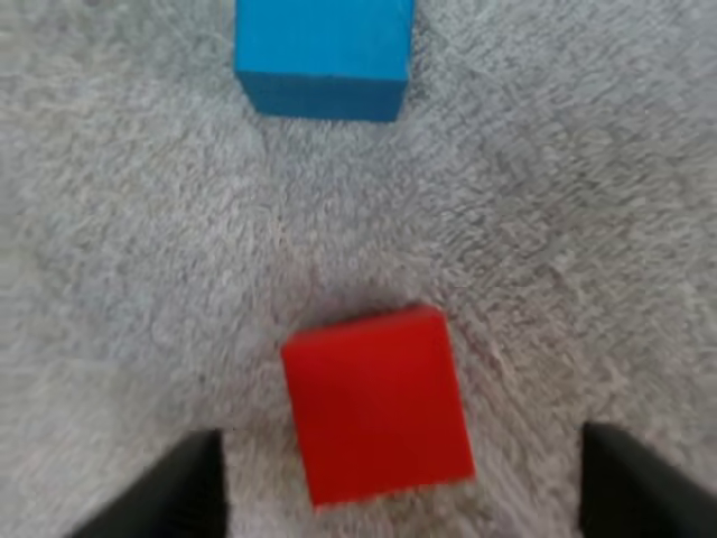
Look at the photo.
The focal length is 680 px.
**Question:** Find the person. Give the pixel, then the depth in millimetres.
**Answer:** not in this picture

